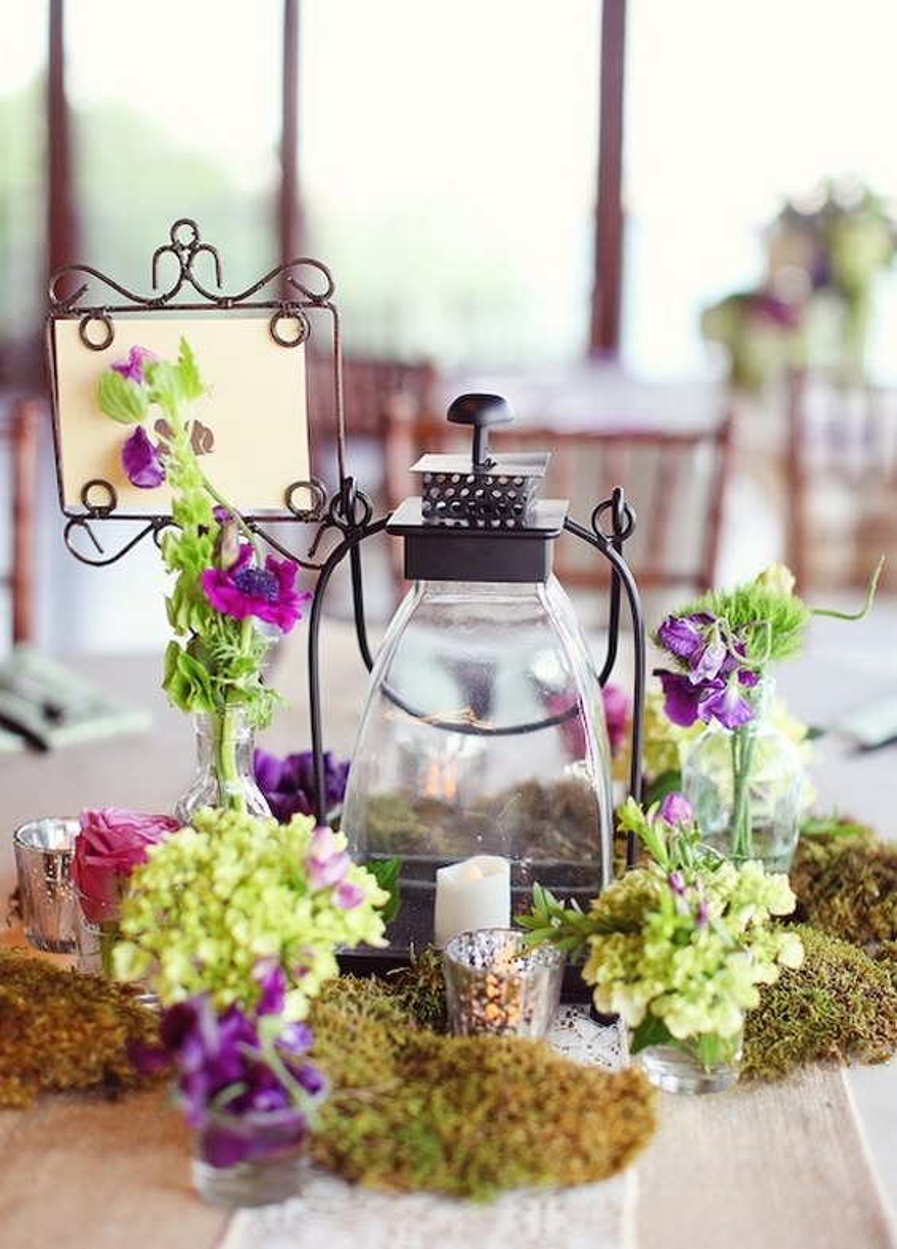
Q: Based on this photo, what's the distance between the glass lantern seen at 481,696 and the clear glass vase seen at 748,786? Answer in meters. No need to be exact.
A: about 0.2 m
Q: How far from the glass jar with flowers seen at 204,578 is the moss clump seen at 463,1105? Answer in meters. No need to be exact.
A: about 0.3 m
Q: Tell me the distance from the viewpoint to the cream card in frame. Answer in meters. No need to be exact.
A: about 1.5 m
